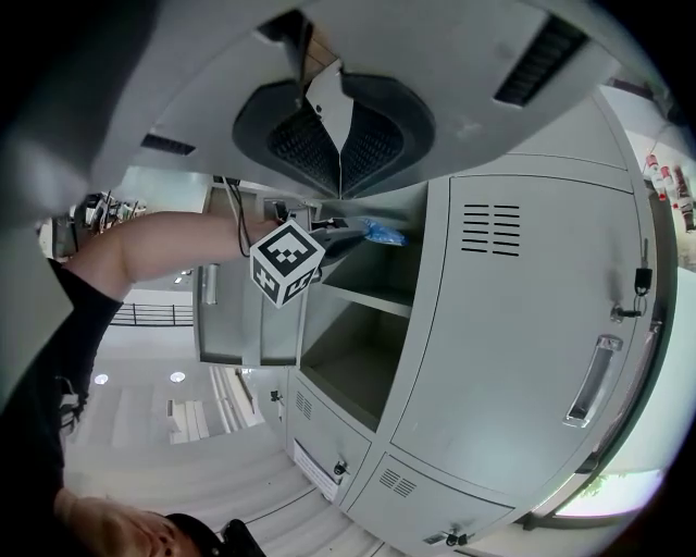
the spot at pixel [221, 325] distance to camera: 32cm
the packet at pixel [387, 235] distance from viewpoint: 28cm
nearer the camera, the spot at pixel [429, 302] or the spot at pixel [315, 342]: The spot at pixel [429, 302]
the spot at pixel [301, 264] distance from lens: 18cm
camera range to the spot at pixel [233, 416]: 294cm
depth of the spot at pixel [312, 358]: 43cm
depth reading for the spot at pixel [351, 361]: 48cm
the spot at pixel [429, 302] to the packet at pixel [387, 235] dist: 14cm
